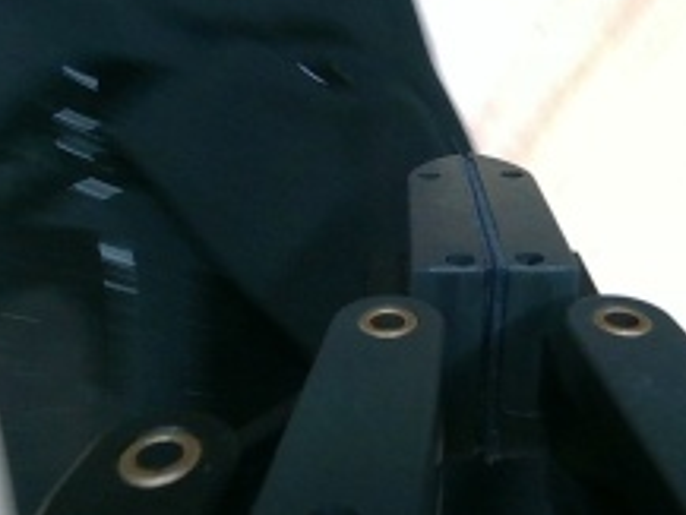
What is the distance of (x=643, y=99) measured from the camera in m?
0.15

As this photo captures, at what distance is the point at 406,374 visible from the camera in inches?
2.69

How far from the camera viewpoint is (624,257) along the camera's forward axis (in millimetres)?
136

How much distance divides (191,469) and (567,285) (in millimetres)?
48

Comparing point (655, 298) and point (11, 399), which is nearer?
point (11, 399)

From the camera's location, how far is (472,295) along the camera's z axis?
3.31 inches

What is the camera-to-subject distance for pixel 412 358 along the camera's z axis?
0.231 feet

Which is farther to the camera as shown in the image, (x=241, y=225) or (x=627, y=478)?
(x=241, y=225)

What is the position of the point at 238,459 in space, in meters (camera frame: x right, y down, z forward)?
(-0.009, 0.018, 0.063)

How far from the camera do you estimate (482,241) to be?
90 millimetres

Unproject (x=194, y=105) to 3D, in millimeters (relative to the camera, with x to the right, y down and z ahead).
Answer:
(-28, -30, 136)

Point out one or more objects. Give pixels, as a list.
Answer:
- black glove [175, 146]

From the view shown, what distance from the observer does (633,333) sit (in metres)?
0.07

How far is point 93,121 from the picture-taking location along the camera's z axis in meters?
0.13

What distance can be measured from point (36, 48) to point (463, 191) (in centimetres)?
8.5

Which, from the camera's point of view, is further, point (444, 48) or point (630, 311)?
point (444, 48)

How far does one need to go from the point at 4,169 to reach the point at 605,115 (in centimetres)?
11.9
